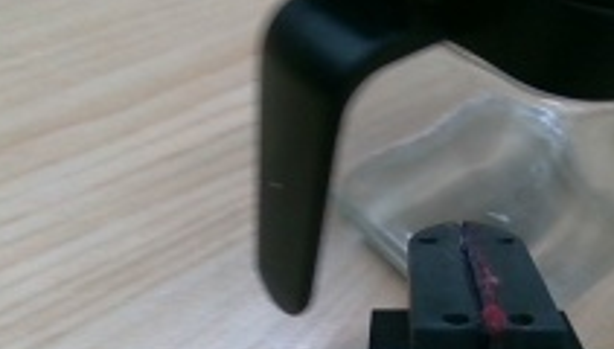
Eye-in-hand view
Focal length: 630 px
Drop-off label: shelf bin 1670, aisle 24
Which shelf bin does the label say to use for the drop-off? The label says to use shelf bin 1670.
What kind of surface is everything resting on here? It's a light surface with a wood-grain look.
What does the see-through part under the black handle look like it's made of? It looks like it's made of clear glass or plastic.
Which sits further from the lens, pixel (373,85) or the spot seen at (295,141)? Pixel (373,85)
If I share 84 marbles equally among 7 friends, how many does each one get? 12 marbles each
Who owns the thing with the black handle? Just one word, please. Unknown
distance camera the jar seen at (539,178)
[cm] 17.5 centimetres
